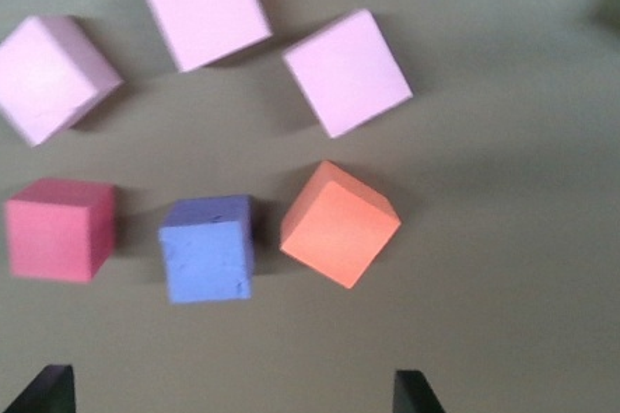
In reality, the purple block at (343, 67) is 60 mm wide.
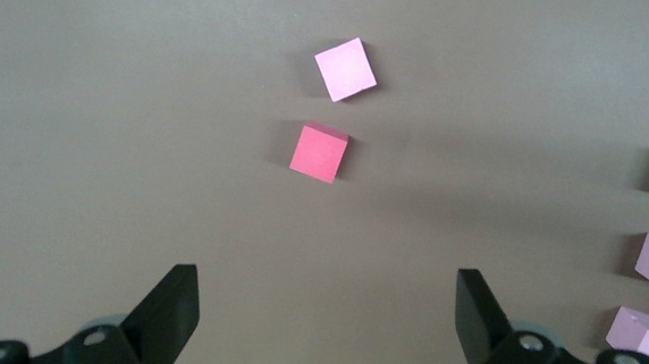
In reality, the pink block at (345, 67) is 59 mm wide.
